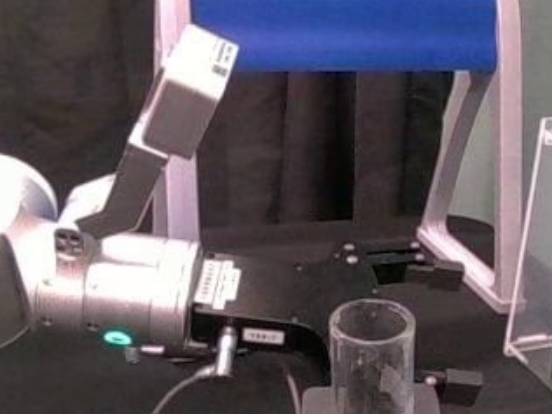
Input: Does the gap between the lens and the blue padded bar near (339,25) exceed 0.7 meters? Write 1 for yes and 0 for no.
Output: 0
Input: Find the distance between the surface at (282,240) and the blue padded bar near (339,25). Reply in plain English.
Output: Around 0.283 meters.
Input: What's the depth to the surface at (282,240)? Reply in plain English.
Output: It's 0.740 meters away.
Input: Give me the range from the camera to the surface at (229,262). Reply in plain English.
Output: Estimated at 0.373 meters.
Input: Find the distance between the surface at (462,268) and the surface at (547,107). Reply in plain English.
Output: I'd say 0.820 meters.
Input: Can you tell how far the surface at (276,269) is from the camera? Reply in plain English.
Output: It's roughly 0.372 meters from the lens.
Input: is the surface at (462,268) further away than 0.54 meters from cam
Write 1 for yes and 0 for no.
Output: 0
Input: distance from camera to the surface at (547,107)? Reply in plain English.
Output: The surface at (547,107) sits about 1.112 meters away.
